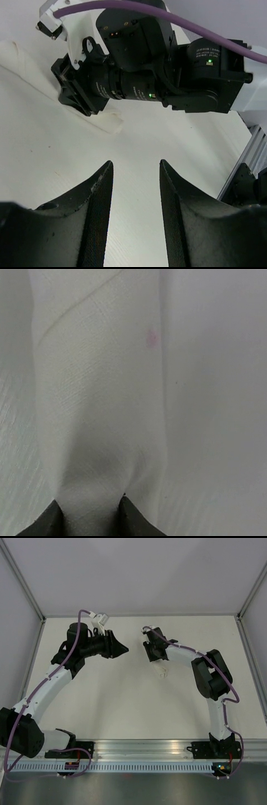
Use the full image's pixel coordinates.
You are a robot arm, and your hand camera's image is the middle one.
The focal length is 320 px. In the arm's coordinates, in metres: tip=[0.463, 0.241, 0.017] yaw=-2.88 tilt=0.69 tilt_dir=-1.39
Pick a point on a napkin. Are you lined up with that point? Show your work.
Napkin: pixel (96, 398)
Spot straight below the gripper: (90, 492)
Error right in the picture: about 0.002 m
Error up in the picture: about 0.044 m
Picture right, in the arm's axes = (cos(yaw), sin(yaw)) = (cos(-2.88), sin(-2.88)) = (-0.966, -0.259)
Picture up, in the arm's axes = (-sin(yaw), cos(yaw)) = (0.259, -0.966)
Move = error right * picture right + error up * picture up = 0.002 * (-0.966, -0.259) + 0.044 * (0.259, -0.966) = (0.009, -0.043) m
Goal = tip + move = (0.463, 0.241) + (0.009, -0.043) = (0.472, 0.198) m
Distance to move = sqrt(0.009^2 + (-0.043)^2) = 0.044 m
Lined up (within 0.02 m)? 0.044 >= 0.02, so no
